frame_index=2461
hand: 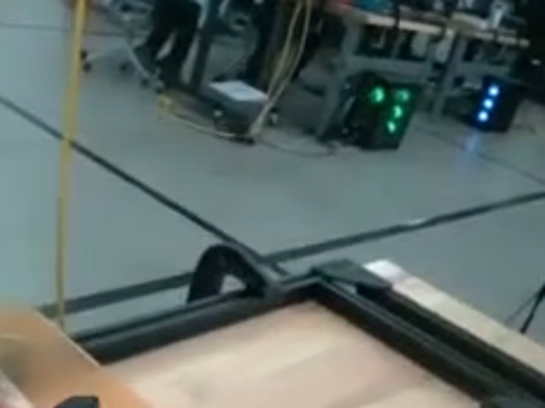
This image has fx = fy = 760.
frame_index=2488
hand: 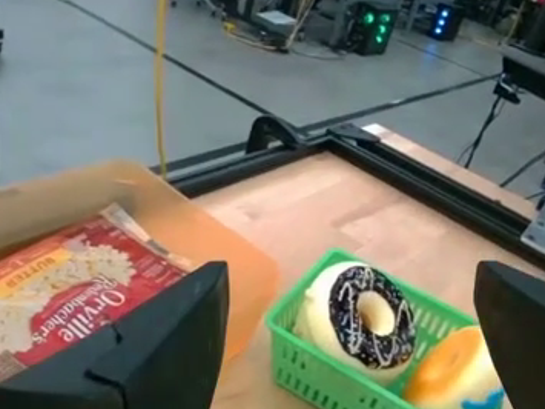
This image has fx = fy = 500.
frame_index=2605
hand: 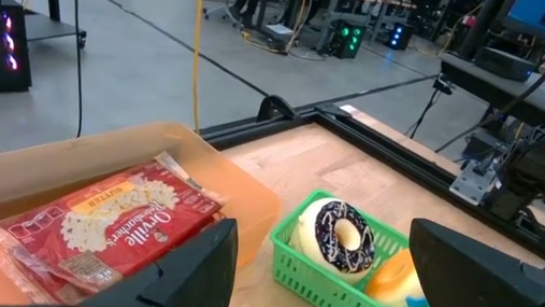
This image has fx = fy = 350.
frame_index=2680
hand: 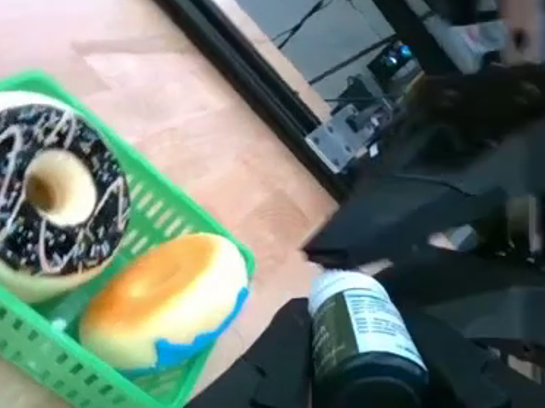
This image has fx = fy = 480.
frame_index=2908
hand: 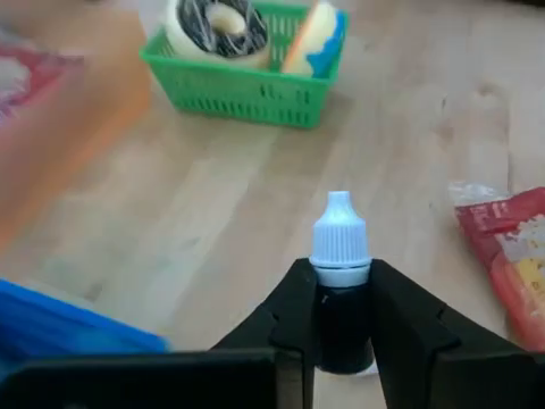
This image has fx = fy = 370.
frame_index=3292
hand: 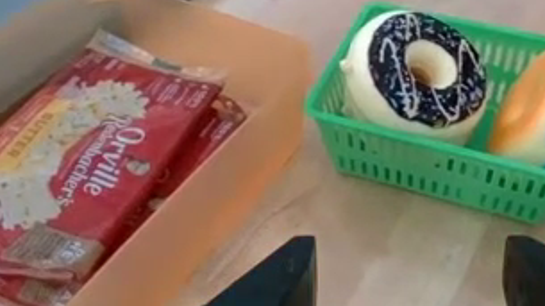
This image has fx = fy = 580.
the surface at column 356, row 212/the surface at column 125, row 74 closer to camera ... the surface at column 356, row 212
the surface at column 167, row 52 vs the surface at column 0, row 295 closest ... the surface at column 0, row 295
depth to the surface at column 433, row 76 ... 0.30m
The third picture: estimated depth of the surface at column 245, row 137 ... 0.56m
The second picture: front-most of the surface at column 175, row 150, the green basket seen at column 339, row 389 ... the green basket seen at column 339, row 389
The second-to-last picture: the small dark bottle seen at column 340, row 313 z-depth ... 0.09m
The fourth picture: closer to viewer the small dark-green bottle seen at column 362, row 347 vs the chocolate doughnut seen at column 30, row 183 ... the small dark-green bottle
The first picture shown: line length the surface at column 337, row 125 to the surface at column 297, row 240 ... 1.91m
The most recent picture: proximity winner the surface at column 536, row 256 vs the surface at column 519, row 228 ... the surface at column 536, row 256
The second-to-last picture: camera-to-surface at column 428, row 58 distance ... 0.38m
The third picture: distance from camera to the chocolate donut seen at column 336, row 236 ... 0.31m
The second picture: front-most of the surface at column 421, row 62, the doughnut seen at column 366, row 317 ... the doughnut seen at column 366, row 317
